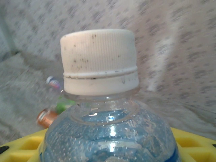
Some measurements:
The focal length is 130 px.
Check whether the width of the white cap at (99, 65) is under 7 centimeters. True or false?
true

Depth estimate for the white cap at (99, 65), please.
75 millimeters

